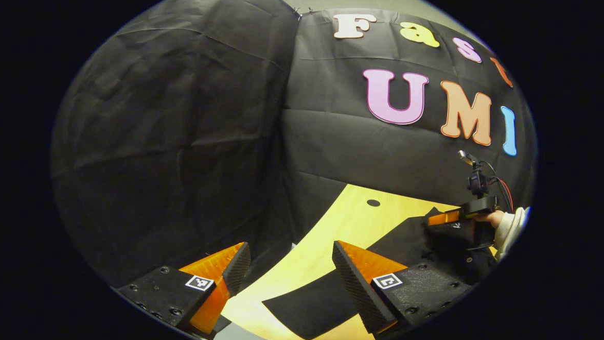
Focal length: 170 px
Query: Does the surface at <262, 73> or the garment at pixel <404, 236> sit farther from the camera?
Result: surface at <262, 73>
Query: Would you say the surface at <250, 188> sits under 40 inches away from the camera?
Result: Yep.
Query: I need the actual distance from the surface at <262, 73> to the garment at pixel <404, 236>, not the on-screen one. Answer in inches. No need to be exact. Number only.
Result: 33
Query: Is the separation between the surface at <225, 99> and the camera under 7 inches?
Result: Nope.
Query: Is the separation between the surface at <251, 105> and the camera under 10 inches?
Result: Nope.
Query: camera distance: the surface at <368, 101> less than the surface at <306, 147>?
Result: Yep.
Query: At what distance from the camera does the surface at <342, 47> appear, in inches? No need to be exact. Number only.
Result: 25
Query: Measure the surface at <306, 147> to the surface at <368, 101>, straight line. Answer in inches. No need to be exact. Number only.
Result: 16
